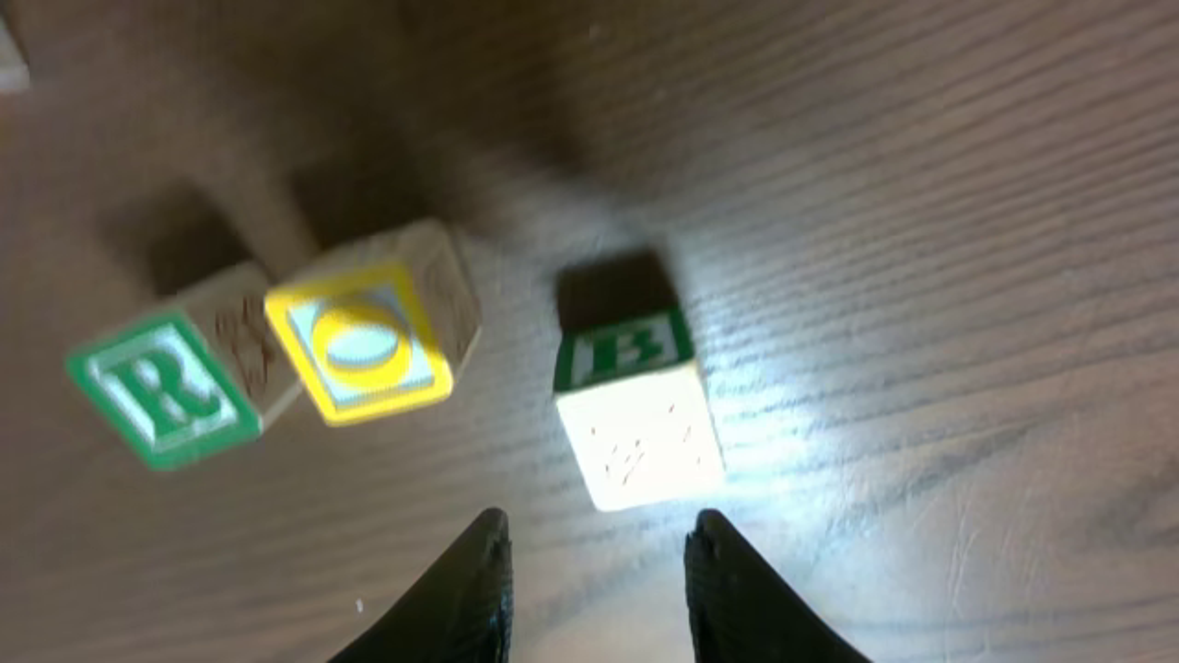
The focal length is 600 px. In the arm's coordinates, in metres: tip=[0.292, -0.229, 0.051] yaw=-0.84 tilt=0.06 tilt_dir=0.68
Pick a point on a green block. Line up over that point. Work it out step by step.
Green block: at (629, 348)
Spot straight below the gripper: (588, 436)
Gap right in the image ≈ 0.008 m
Gap up in the image ≈ 0.014 m
Image right, in the arm's axes = (cos(yaw), sin(yaw)) = (cos(-0.84), sin(-0.84)) = (0.667, -0.745)
Image up, in the arm's axes = (-sin(yaw), cos(yaw)) = (0.745, 0.667)
Move = gap right × image right + gap up × image up = 0.008 × (0.667, -0.745) + 0.014 × (0.745, 0.667) = (0.016, 0.003) m
Goal = tip + move = (0.292, -0.229) + (0.016, 0.003) = (0.308, -0.226) m
Distance to move = √(0.016² + 0.003²) = 0.016 m
Lined up before the move (within 0.02 m)? 0.016 < 0.02, so yes
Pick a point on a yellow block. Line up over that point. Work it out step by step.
Yellow block: at (350, 323)
Spot straight below the gripper: (588, 436)
Gap right in the image ≈ -0.045 m
Gap up in the image ≈ 0.024 m
Image right, in the arm's axes = (cos(yaw), sin(yaw)) = (cos(-0.84), sin(-0.84)) = (0.667, -0.745)
Image up, in the arm's axes = (-sin(yaw), cos(yaw)) = (0.745, 0.667)
Move = gap right × image right + gap up × image up = -0.045 × (0.667, -0.745) + 0.024 × (0.745, 0.667) = (-0.012, 0.050) m
Goal = tip + move = (0.292, -0.229) + (-0.012, 0.050) = (0.280, -0.179) m
Distance to move = √((-0.012)² + 0.050²) = 0.051 m
Lined up before the move (within 0.02 m)? 0.051 ≥ 0.02, so no
